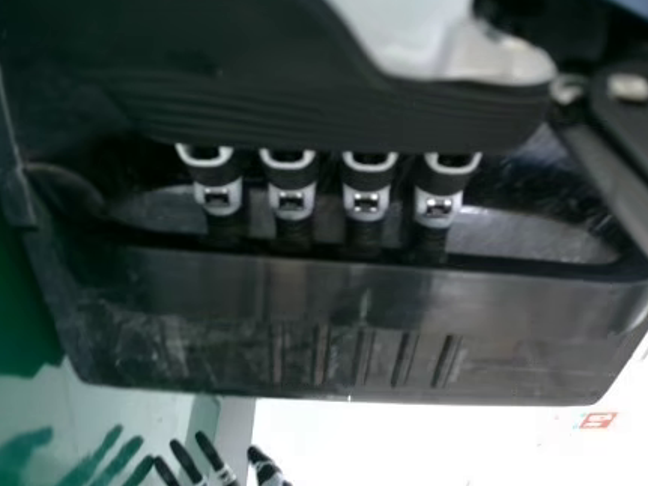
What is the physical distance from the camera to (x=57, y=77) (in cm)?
15.2

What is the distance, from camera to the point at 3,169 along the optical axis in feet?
0.55

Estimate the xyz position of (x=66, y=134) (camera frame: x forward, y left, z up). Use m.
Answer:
(0.163, 0.076, 0.032)

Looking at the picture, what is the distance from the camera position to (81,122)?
0.16 m

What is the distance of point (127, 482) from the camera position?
14.60 inches

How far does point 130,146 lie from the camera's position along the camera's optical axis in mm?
167

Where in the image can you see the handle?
[348,289]

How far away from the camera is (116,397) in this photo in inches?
13.64

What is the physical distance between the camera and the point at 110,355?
237 millimetres

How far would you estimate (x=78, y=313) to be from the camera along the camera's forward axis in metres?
0.22

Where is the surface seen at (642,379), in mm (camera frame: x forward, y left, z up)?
(909, -549, -232)
